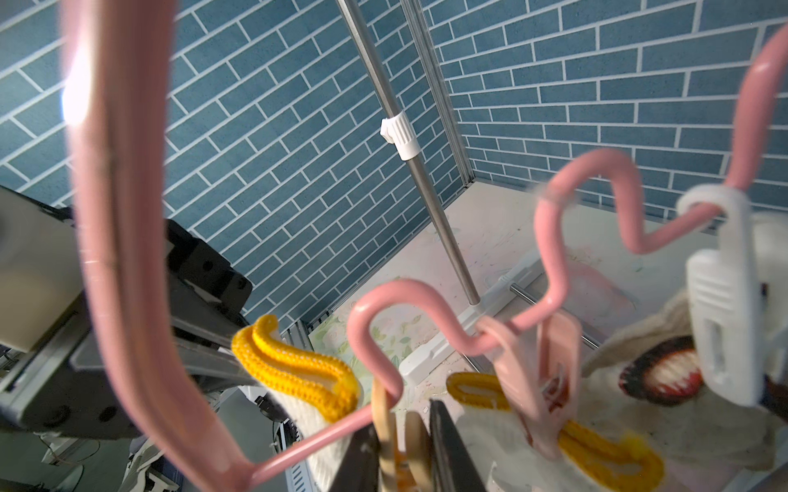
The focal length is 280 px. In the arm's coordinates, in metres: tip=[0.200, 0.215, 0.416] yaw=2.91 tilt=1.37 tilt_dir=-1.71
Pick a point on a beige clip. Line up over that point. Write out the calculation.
Beige clip: at (381, 408)
Going straight down, the gripper lands at: (399, 412)
Error right in the picture ~ 0.004 m
Error up in the picture ~ -0.006 m
Picture right, in the arm's axes = (cos(yaw), sin(yaw)) = (cos(2.91), sin(2.91)) = (-0.973, 0.230)
Picture up, in the arm's axes = (-sin(yaw), cos(yaw)) = (-0.230, -0.973)
Move = error right * picture right + error up * picture up = 0.004 * (-0.973, 0.230) + (-0.006) * (-0.230, -0.973) = (-0.003, 0.007) m
New position = tip + move = (0.200, 0.215) + (-0.003, 0.007) = (0.197, 0.222) m
Distance to move = sqrt((-0.003)**2 + 0.007**2) = 0.008 m
Lined up before the move (within 0.02 m)? 0.008 < 0.02, so yes
